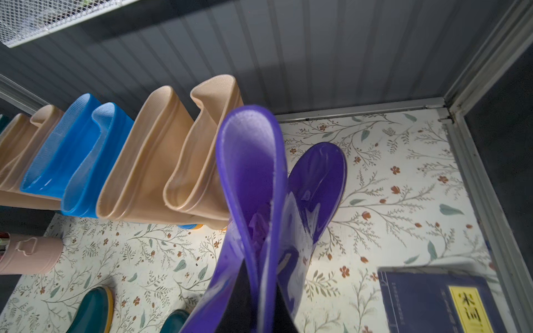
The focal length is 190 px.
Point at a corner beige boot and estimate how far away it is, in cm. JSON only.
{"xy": [193, 194], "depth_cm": 16.8}
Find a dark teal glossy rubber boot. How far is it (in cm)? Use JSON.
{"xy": [93, 317], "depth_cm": 39.7}
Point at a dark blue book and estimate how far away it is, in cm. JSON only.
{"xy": [439, 303], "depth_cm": 27.2}
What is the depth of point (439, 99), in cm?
42.8
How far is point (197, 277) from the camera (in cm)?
40.5
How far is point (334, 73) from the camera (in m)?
0.41
